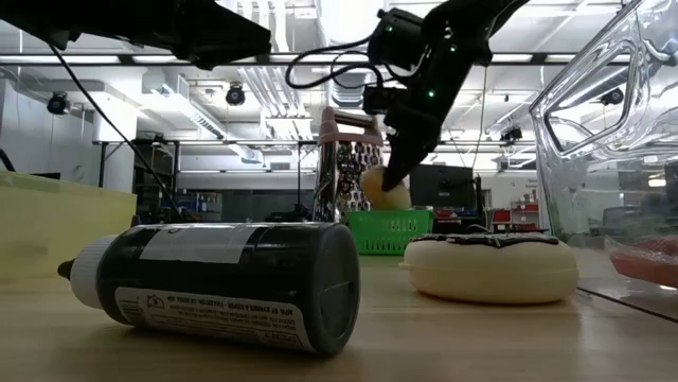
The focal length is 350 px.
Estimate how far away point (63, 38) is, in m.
0.347
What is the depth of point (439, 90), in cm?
42.7
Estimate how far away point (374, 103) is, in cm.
45.1
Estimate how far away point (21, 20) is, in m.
0.343
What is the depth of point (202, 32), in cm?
32.7
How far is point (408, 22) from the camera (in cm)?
44.3
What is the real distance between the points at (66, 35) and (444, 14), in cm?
41.4
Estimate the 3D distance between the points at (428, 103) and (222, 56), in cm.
25.2
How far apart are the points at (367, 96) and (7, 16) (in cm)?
37.5
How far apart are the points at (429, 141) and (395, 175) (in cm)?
9.7
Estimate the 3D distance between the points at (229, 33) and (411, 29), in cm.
22.8
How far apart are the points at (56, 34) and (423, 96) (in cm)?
39.4
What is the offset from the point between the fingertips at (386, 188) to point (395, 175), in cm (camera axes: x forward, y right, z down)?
-1.5, 1.1, -1.7
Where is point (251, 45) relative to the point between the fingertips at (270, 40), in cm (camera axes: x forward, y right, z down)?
2.1, -2.6, -0.4
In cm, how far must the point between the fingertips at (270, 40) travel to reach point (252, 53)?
3.4
